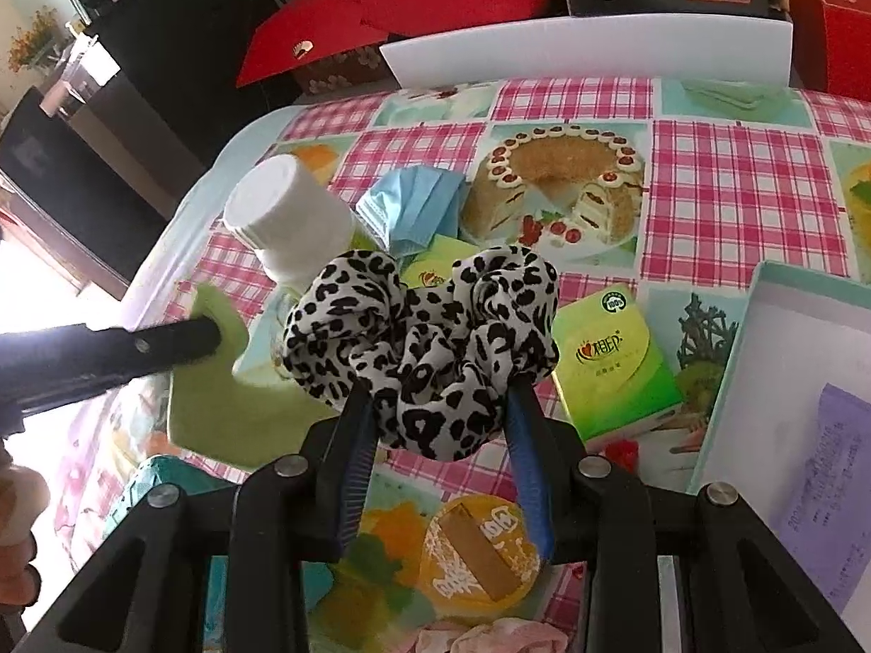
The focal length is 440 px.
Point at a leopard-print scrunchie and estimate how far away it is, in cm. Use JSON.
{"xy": [438, 357], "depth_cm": 11.4}
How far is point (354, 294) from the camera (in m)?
0.120
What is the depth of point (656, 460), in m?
0.153
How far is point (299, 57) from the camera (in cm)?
51.1
